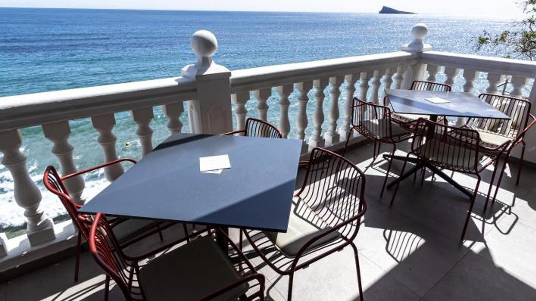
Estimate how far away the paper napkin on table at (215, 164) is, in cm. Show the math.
Endpoints: (199, 166), (230, 163)
Physical size ≈ 15.8 cm
Size in pixels = sqrt((230 - 199)^2 + (166 - 163)^2) = 31 px
Focal length ≈ 300 px
Depth = focal length * physical size / size in pixels = 300 * 15.8 / 31 = 152.9 cm
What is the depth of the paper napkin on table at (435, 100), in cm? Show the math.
Endpoints: (426, 100), (447, 100)
Physical size ≈ 20.7 cm
Size in pixels = 447 - 426 = 21 px
Depth = focal length * physical size / size in pixels = 300 * 20.7 / 21 = 295.7 cm
